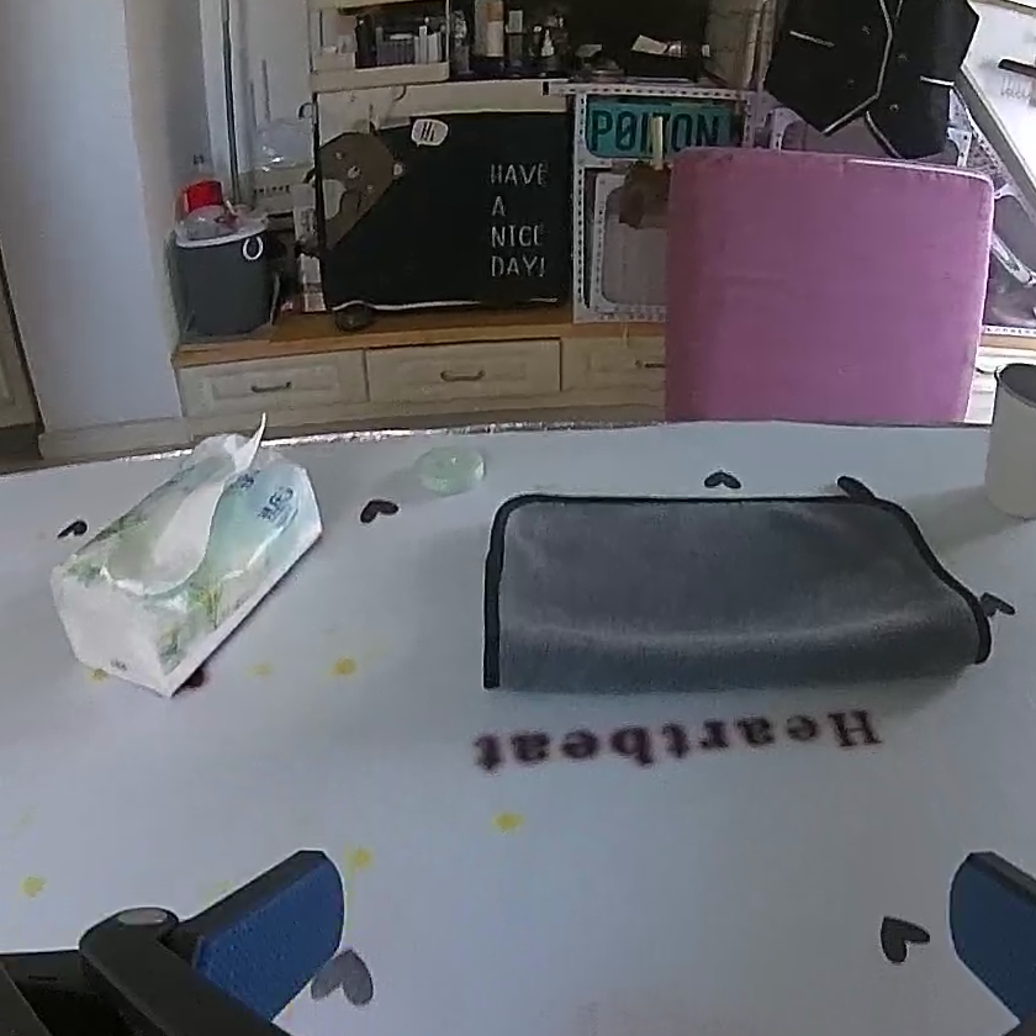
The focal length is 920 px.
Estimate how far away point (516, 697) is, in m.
0.509
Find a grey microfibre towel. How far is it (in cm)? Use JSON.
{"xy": [722, 597], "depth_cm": 56.5}
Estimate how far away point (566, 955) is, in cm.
39.1
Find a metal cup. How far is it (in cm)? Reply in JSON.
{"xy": [1034, 442], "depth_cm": 63.2}
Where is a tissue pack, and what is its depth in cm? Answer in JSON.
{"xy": [186, 566], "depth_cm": 48.6}
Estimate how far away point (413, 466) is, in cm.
68.4
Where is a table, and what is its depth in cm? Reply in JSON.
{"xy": [31, 768], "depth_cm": 43.8}
